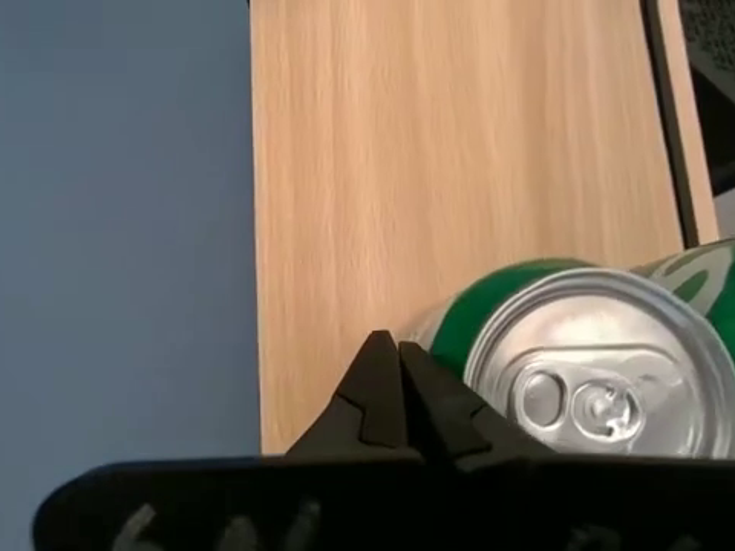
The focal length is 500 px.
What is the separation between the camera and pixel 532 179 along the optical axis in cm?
24.1

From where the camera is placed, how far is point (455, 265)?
0.231 m

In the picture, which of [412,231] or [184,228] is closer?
[412,231]

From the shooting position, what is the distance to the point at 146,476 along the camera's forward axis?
0.034 metres

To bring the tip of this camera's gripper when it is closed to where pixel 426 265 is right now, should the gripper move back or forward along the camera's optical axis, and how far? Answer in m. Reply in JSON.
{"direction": "forward", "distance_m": 0.120}

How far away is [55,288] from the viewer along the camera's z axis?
10.38 inches

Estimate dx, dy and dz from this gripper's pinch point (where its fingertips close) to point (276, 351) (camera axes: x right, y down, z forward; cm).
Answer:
(-4.8, 1.6, 11.2)

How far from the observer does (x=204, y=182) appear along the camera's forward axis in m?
0.279

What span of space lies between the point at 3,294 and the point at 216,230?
121 mm

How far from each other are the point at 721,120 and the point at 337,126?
60.1 cm

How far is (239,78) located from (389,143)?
0.114 m

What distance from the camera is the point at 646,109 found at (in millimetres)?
249

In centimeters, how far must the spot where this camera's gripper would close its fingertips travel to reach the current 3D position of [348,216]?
13.2

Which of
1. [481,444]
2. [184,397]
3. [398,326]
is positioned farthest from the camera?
[184,397]

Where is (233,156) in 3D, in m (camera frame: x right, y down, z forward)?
(-0.077, -0.068, 0.282)

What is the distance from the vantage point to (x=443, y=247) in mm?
232

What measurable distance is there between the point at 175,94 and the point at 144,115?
22mm

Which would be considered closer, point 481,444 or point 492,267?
point 481,444

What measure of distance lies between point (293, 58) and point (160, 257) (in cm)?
12.8

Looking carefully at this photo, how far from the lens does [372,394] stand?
0.076m

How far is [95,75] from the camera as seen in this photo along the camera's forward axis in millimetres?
287

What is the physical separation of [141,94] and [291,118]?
0.112 metres

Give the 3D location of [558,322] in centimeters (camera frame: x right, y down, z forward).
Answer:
(4.1, 1.0, 10.8)

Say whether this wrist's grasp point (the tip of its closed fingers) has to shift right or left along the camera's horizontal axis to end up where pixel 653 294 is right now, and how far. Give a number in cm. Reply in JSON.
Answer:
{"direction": "right", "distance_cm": 5.4}

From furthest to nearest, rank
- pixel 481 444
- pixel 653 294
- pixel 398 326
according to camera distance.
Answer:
pixel 398 326 > pixel 653 294 > pixel 481 444

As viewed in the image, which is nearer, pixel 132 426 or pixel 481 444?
pixel 481 444

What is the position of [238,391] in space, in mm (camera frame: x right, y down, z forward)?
(-69, 61, 260)
